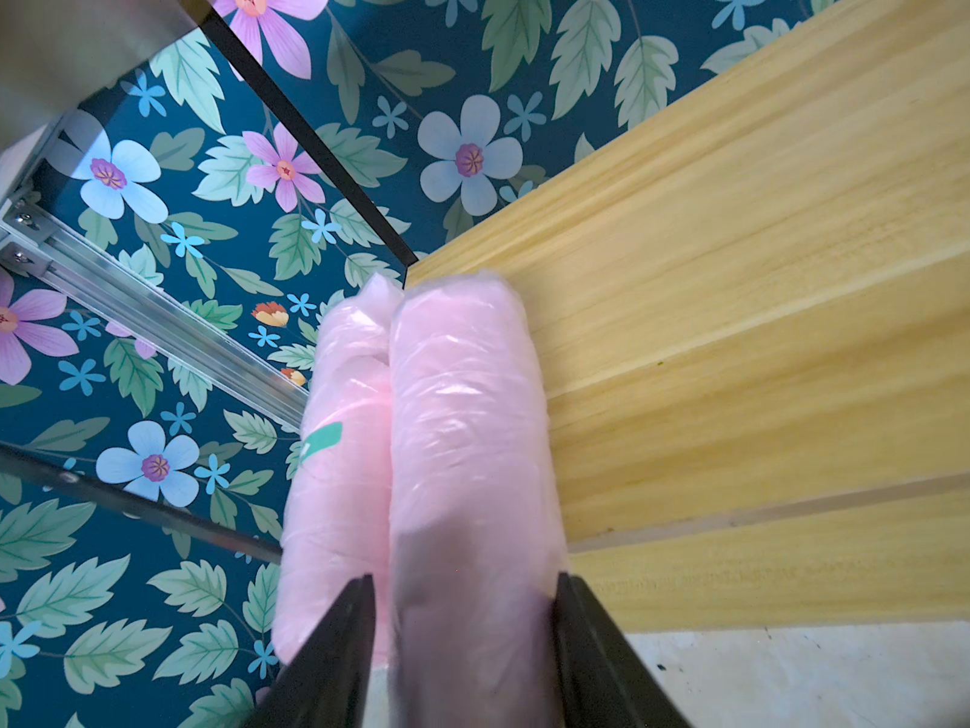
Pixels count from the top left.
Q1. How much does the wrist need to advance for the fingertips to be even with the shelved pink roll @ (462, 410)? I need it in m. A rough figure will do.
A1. 0.03

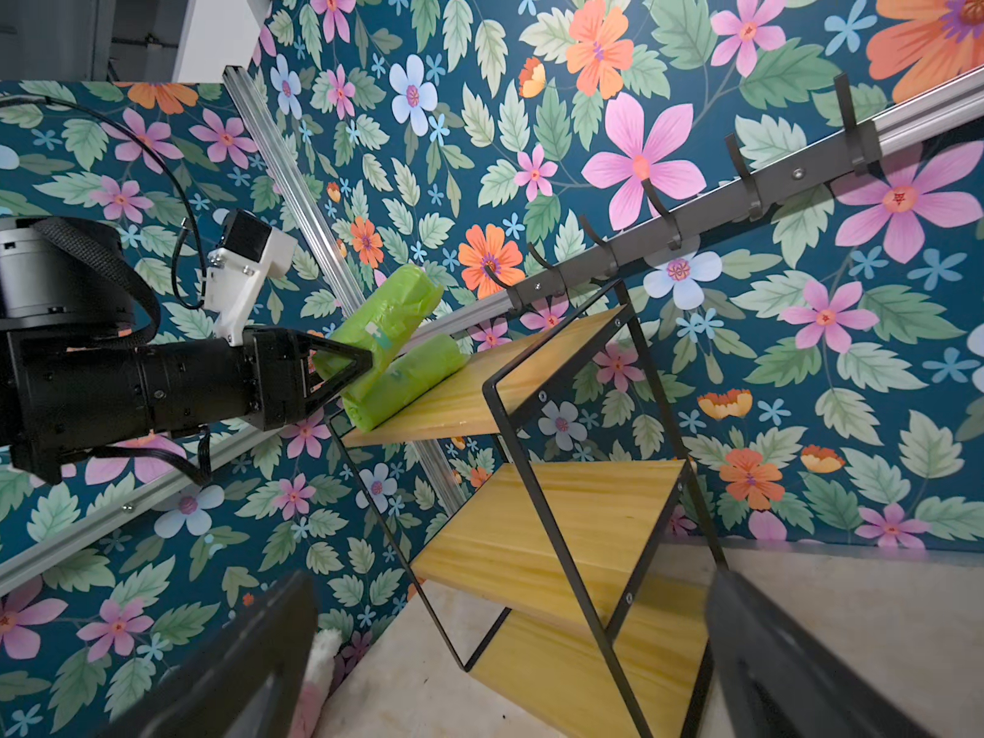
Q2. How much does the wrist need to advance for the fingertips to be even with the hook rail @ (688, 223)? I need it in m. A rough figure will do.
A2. 0.39

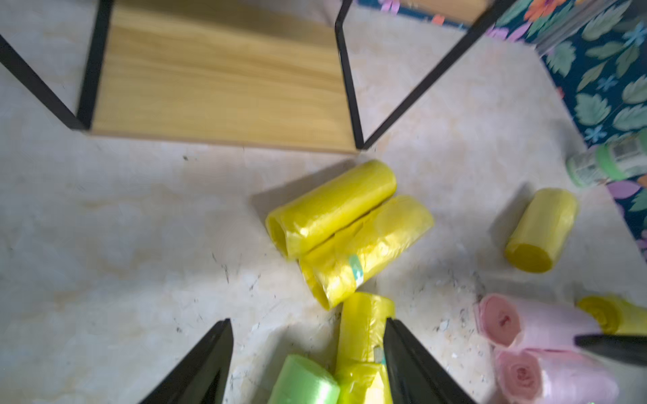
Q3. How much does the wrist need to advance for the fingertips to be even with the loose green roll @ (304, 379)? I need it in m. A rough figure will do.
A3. 0.03

